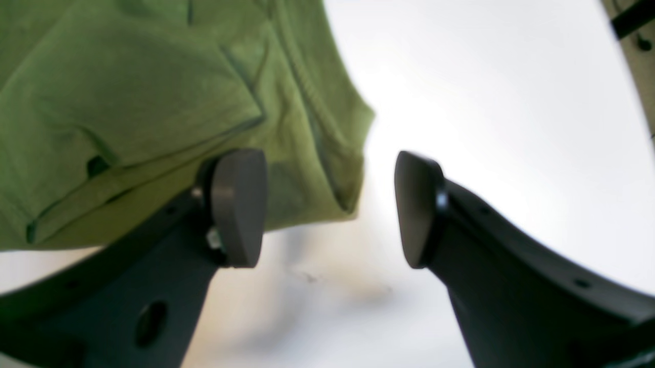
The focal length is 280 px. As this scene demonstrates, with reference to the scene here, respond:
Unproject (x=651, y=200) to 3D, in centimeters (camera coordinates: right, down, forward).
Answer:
(14.4, 0.7, 12.2)

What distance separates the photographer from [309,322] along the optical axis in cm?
14.4

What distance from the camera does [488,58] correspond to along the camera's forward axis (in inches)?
5.09

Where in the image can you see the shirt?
(128,92)

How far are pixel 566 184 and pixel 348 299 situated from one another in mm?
114

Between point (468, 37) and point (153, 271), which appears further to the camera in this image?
point (468, 37)

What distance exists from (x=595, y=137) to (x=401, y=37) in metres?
0.099

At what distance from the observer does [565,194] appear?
12.6cm

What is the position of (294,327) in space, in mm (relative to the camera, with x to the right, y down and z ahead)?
(-17, 74, 145)

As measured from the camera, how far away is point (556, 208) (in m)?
0.126

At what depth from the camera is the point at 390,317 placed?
137 millimetres

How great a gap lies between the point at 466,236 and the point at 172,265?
2.93 inches

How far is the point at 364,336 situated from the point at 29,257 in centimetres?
17.6

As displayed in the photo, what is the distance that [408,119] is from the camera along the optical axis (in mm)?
135

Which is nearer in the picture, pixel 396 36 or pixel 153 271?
pixel 153 271

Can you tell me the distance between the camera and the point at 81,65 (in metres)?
0.129

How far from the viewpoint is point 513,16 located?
12.7 centimetres
